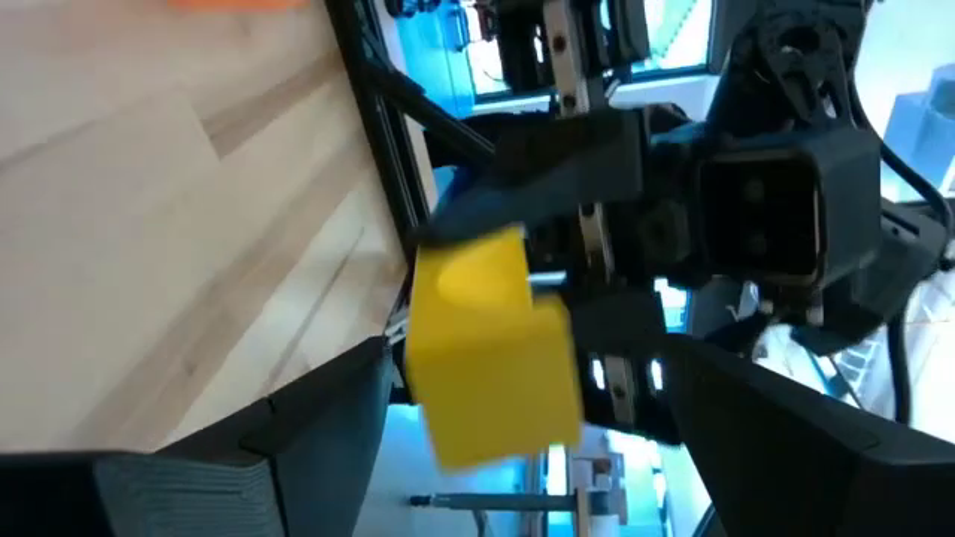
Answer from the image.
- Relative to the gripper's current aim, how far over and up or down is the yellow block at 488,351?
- 0.9 cm left and 1.4 cm up
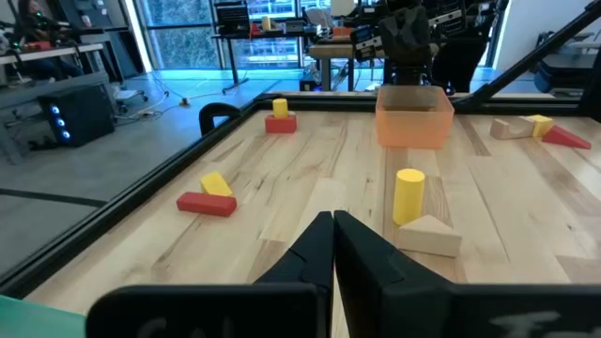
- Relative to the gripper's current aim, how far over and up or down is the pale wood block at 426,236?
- 11.1 cm right and 10.6 cm down
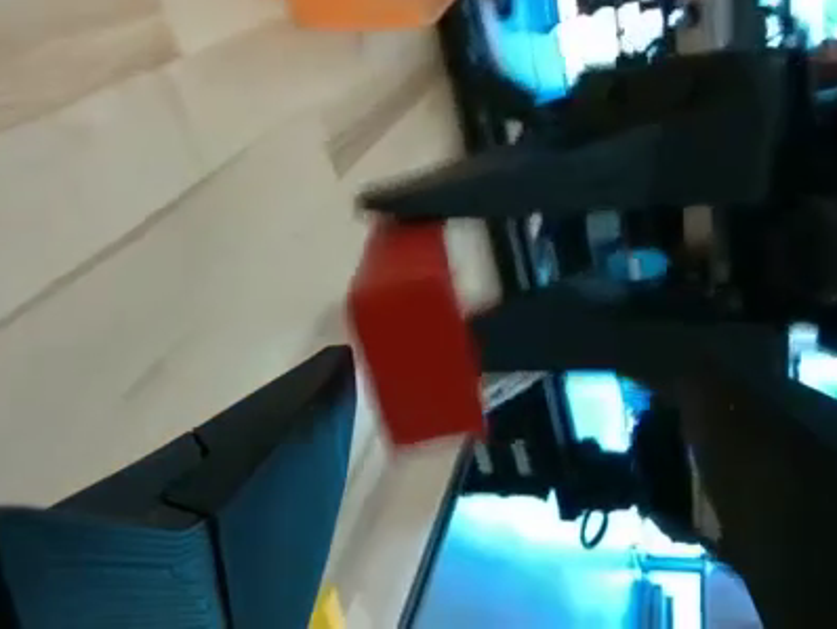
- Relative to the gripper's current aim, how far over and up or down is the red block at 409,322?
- 1.8 cm left and 0.6 cm up
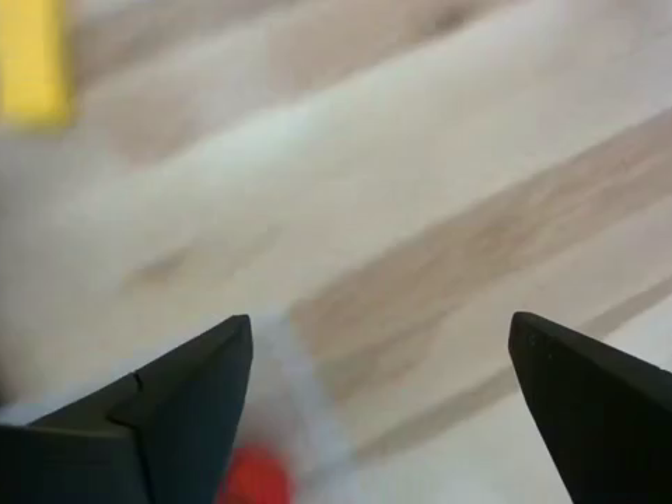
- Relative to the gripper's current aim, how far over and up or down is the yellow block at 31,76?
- 14.7 cm left and 6.3 cm up
